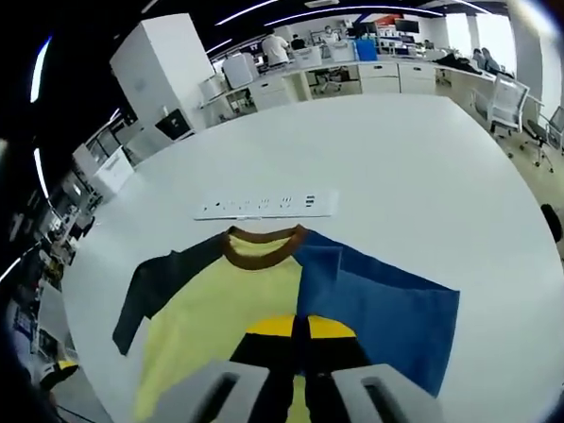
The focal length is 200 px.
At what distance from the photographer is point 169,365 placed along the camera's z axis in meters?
0.195

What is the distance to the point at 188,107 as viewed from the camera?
2144mm

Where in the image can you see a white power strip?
(268, 204)

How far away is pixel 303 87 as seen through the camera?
93.05 inches

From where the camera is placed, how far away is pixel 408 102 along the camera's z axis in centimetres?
49.7

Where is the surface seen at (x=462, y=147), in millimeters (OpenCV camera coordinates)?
(397, -153, 290)

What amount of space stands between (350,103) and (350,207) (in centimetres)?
49.3

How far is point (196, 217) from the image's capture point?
1.341 feet

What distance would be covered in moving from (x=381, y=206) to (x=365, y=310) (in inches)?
6.35

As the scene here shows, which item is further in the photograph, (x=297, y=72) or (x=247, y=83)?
(x=247, y=83)

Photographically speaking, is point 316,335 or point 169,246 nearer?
point 316,335

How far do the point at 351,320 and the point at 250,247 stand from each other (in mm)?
179

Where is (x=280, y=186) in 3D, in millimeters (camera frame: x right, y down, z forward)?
(-4, -48, 380)

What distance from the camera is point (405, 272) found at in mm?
192

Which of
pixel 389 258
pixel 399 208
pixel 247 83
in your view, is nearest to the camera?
pixel 389 258

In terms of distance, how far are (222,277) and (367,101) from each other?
0.680 m

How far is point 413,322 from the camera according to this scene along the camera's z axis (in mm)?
143

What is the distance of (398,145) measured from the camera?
1.164 feet
